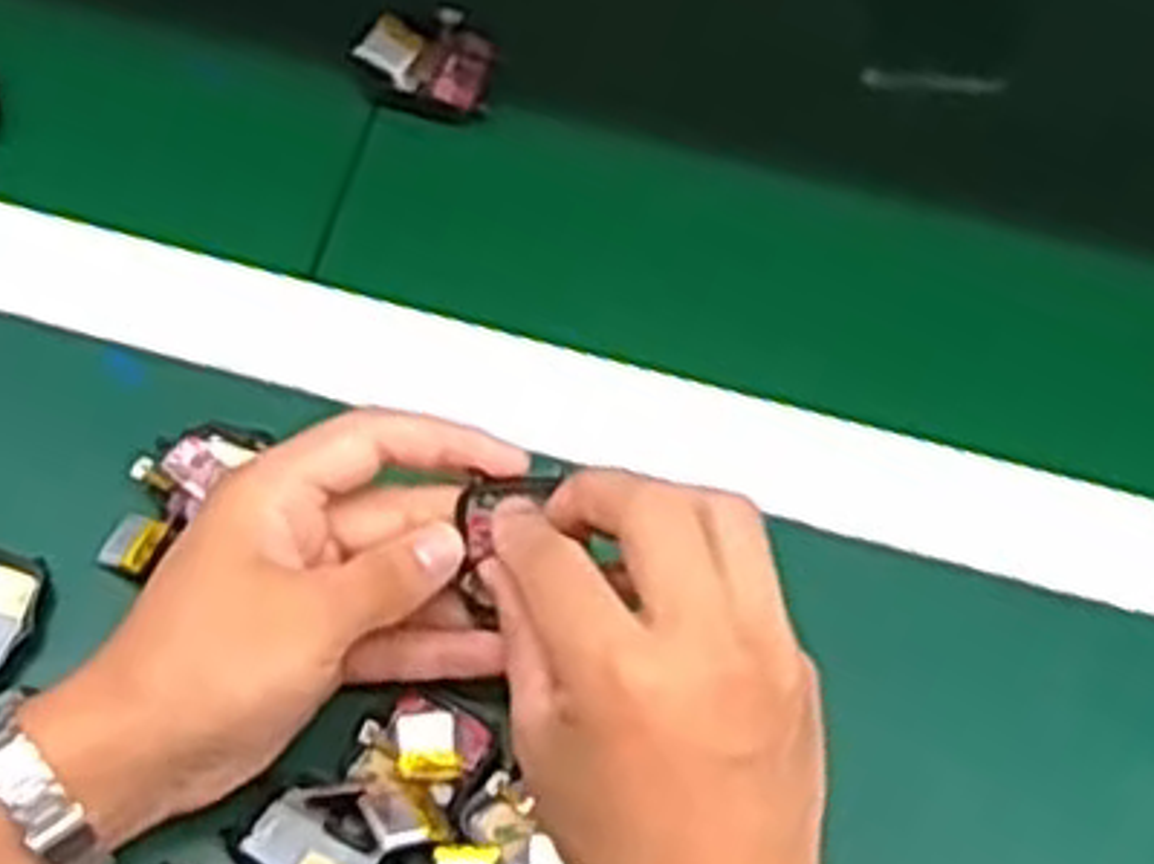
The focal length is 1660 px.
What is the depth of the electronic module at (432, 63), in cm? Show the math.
Edge pixels: (348, 57), (498, 57)
Real span ≈ 5.5 cm
Span in pixels = 498 − 348 = 150 px
Distance = focal length × real span / span in pixels = 1660 × 5.5 / 150 = 60.9 cm
